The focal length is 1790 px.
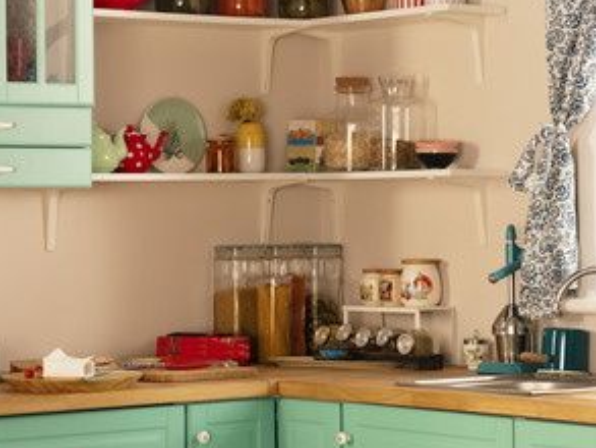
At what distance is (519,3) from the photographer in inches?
187

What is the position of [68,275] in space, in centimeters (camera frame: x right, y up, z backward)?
(-63, -14, -498)

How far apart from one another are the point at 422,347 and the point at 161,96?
104cm

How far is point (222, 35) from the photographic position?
5.27 m

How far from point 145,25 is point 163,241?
0.62 meters

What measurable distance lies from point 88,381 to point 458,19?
4.66 feet

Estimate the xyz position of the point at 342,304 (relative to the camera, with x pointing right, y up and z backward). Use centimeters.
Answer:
(13, -24, -532)

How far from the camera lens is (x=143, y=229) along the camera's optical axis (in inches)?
202

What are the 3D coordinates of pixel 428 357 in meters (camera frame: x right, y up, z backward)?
(0.35, -0.36, -4.83)

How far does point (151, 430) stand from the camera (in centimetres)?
440

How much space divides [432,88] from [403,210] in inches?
14.5

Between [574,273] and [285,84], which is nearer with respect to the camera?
[574,273]

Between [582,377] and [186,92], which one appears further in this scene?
[186,92]

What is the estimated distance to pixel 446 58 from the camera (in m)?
4.98

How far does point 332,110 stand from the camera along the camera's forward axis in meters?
5.35

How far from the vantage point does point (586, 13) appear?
14.7ft

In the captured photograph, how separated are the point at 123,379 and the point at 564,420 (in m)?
1.13

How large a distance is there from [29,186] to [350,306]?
40.6 inches

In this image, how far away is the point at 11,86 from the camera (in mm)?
4523

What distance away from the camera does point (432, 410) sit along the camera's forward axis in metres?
4.19
